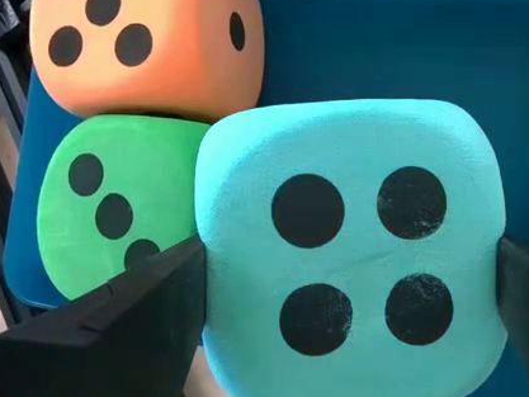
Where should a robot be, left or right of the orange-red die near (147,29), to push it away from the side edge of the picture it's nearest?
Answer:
Left
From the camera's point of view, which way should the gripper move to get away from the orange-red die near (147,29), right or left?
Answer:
Right
